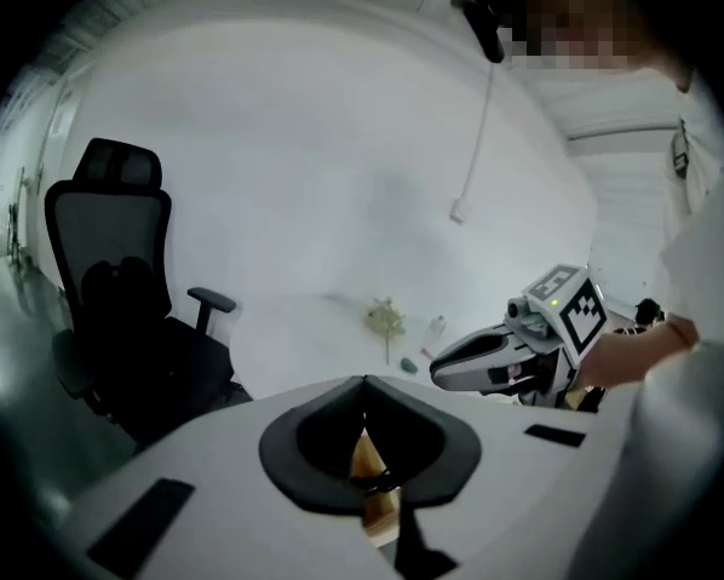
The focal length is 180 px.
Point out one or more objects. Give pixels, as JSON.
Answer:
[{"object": "black office chair", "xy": [111, 300]}]

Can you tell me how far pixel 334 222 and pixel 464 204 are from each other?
2.094ft

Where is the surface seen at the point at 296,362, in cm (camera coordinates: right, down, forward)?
(-14.2, 15.6, 36.4)

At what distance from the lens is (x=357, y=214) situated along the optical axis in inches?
28.63

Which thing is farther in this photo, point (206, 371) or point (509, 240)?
point (509, 240)

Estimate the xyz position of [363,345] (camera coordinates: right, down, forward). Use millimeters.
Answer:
(5, 166, 528)

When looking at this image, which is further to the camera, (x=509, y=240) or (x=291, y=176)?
(x=509, y=240)

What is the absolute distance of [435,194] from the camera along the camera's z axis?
75.3cm

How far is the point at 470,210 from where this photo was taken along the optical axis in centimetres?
80.2

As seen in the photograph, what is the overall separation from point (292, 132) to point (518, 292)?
1.57 m

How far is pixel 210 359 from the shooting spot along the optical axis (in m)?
0.57

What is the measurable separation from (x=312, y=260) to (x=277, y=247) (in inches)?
6.16

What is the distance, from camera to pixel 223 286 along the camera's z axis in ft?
2.31

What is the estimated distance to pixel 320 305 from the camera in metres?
0.70

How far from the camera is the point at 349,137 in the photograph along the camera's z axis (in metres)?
0.62

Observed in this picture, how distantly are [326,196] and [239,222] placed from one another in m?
0.38

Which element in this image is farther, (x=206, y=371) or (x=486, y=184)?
(x=486, y=184)

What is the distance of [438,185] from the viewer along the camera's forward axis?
29.28 inches
